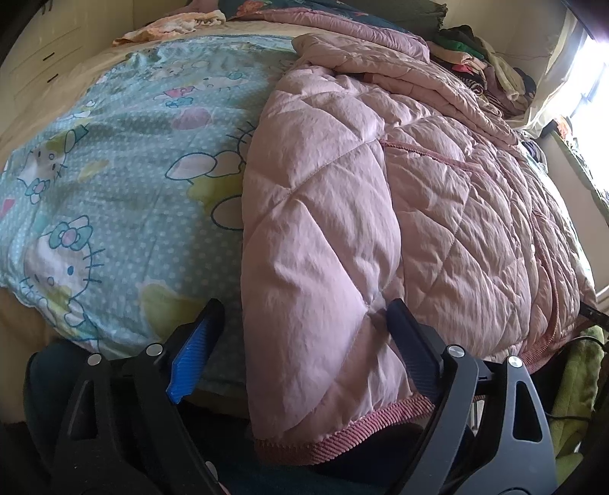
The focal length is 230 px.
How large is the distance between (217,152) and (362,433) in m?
0.19

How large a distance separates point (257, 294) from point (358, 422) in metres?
0.07

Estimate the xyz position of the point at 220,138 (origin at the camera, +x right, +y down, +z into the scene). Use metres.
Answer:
(-0.065, -0.080, 0.160)

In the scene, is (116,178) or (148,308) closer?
(148,308)

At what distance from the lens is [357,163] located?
129mm

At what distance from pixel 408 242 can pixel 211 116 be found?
182 millimetres

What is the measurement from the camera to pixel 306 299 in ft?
0.28

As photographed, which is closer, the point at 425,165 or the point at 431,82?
the point at 425,165

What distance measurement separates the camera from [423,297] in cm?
11.2

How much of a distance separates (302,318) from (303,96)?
0.564 feet

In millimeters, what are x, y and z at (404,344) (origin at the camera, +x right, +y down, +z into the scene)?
(42, 42, 85)

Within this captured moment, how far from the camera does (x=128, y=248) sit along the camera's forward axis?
10.9 centimetres

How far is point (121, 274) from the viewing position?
101 millimetres

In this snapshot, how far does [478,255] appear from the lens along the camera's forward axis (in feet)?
0.41

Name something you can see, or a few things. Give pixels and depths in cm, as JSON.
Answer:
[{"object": "pink quilted jacket", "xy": [380, 198], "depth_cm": 12.2}, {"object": "light blue cartoon-print sheet", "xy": [106, 182], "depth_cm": 12.5}]

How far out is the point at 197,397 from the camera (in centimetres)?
8.2

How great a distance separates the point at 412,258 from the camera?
4.79 inches

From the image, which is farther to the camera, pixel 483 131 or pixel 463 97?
pixel 483 131
